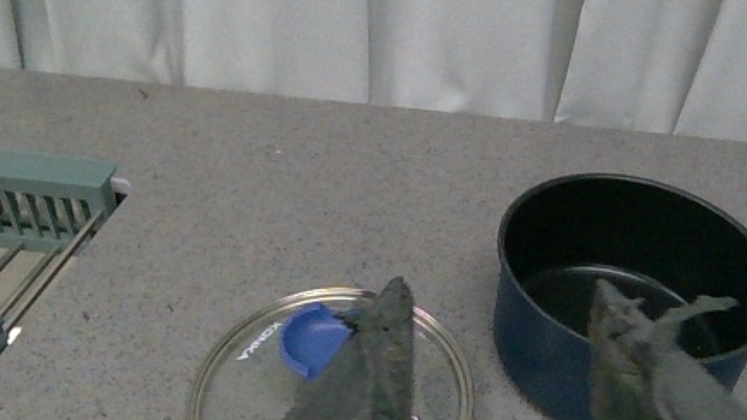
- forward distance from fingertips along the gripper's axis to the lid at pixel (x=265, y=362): 24.1 cm
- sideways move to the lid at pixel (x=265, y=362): Left 11.4 cm
